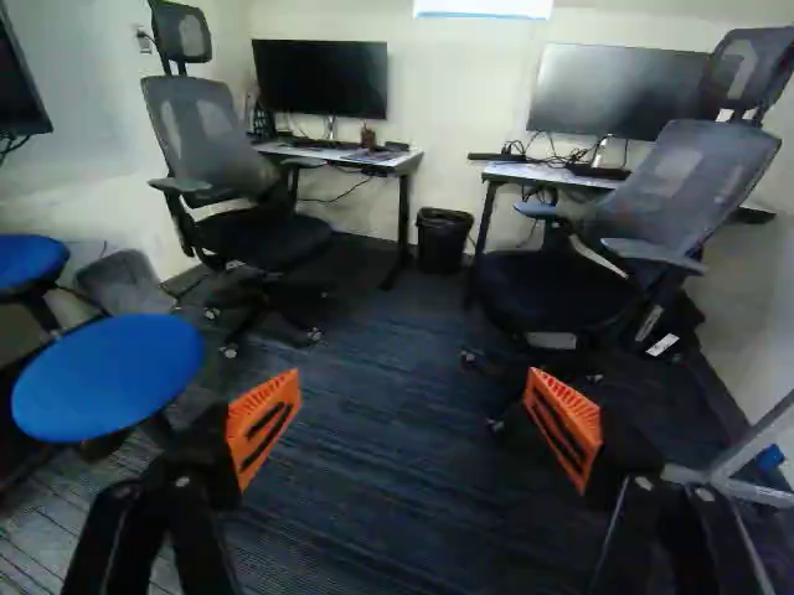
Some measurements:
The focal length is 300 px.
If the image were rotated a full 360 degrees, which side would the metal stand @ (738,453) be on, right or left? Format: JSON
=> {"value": "right"}
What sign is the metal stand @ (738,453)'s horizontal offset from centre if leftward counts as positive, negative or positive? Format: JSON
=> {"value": "negative"}
